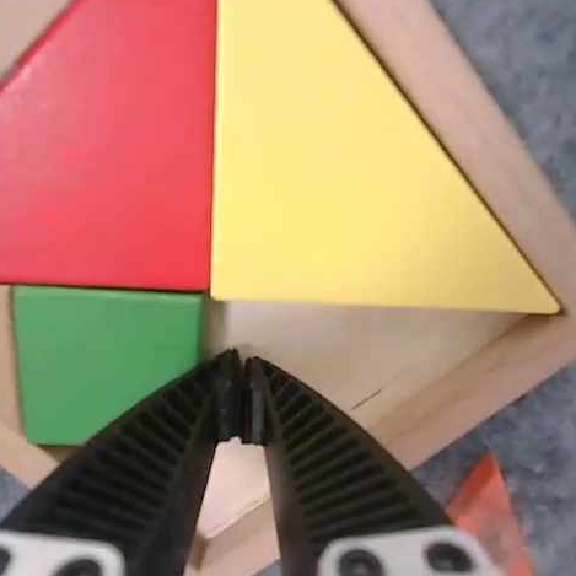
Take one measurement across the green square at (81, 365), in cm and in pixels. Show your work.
Physical span ≈ 3.5 cm
Endpoints: (16, 365), (194, 365)
Span in pixels = 194 - 16 = 178 px
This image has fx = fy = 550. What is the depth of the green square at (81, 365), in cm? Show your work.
Depth = focal length * physical span / span in pixels = 550 * 3.5 / 178 = 10.8 cm
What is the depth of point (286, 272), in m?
0.11
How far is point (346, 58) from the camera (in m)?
0.09
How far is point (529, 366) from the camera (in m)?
0.12
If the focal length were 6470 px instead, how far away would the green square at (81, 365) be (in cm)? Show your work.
Depth = focal length * physical span / span in pixels = 6470 * 3.5 / 178 = 127.2 cm
